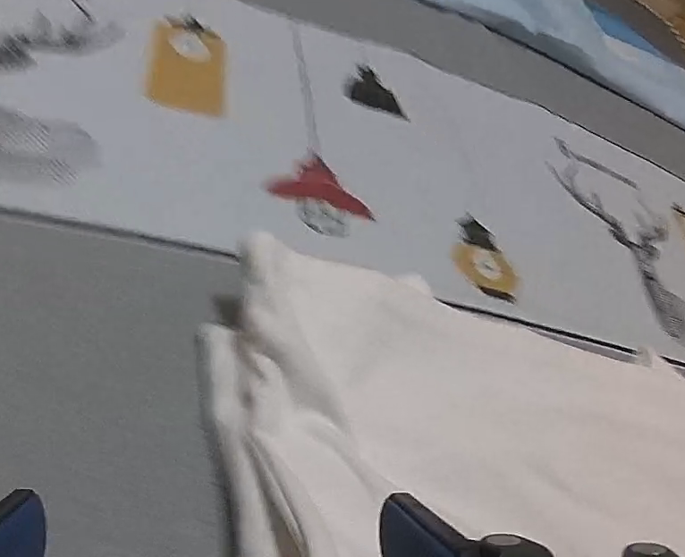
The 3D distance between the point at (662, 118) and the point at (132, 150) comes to eighty-six centimetres.
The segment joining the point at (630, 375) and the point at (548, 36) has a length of fifty-one centimetres.
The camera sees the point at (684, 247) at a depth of seventy centimetres.
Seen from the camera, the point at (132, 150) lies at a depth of forty-one centimetres.
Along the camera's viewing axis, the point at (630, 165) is seventy-six centimetres out.
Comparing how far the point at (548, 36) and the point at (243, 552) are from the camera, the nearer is the point at (243, 552).
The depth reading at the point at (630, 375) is forty-nine centimetres.
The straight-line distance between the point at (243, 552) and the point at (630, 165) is sixty-eight centimetres.
